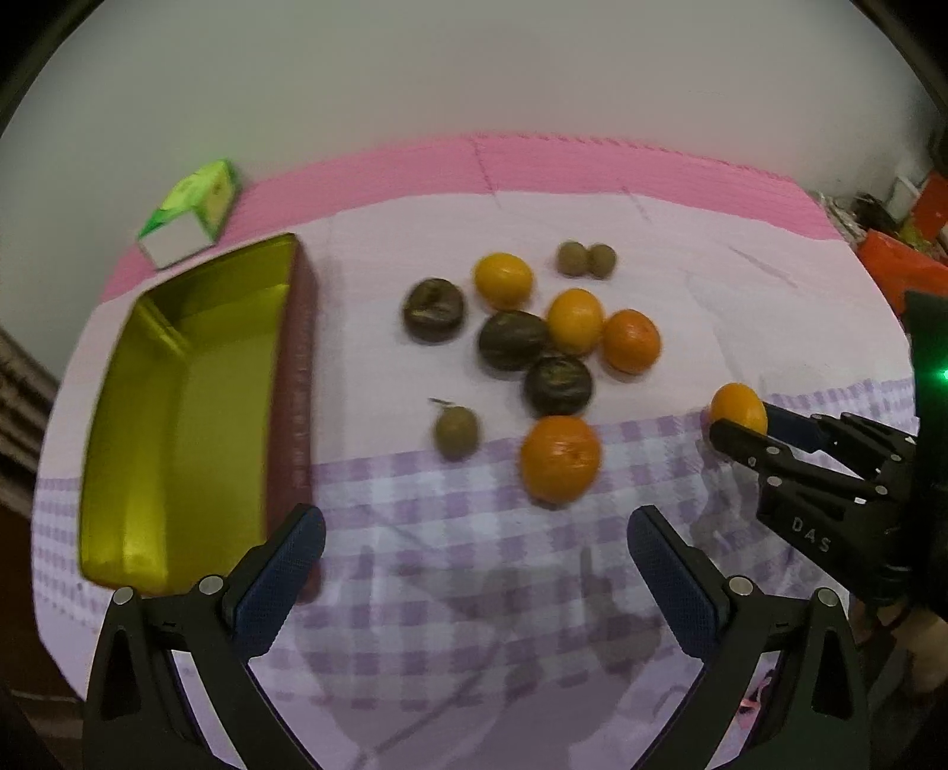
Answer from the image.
[INFO] the orange fruit at (x=561, y=453) grip opening (cm): 3.7
[INFO] the dark fruit at (x=432, y=311) aperture needed (cm): 3.8
[INFO] the dark fruit at (x=432, y=311)/the orange fruit at (x=561, y=453) farther from lens: dark fruit
